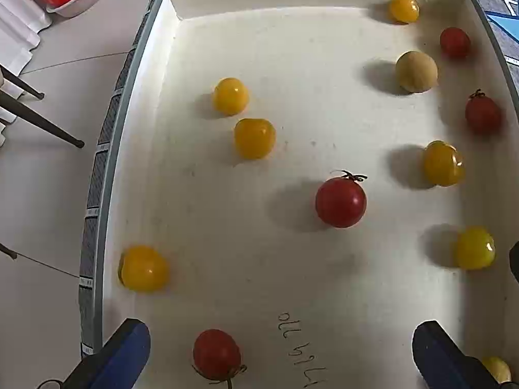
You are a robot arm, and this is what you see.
To bring the red tomato at [341, 203] over to the white tray at [312, 41], does the robot need to move it down or up in the image?
Answer: up
State which way the red tomato at [341, 203] must move sideways for it to be horizontally centred in the photo.
Answer: left
Suppose the fingers open to 4 centimeters. Is the red tomato at [341, 203] too wide to slip between them? Return a boolean.
Answer: false
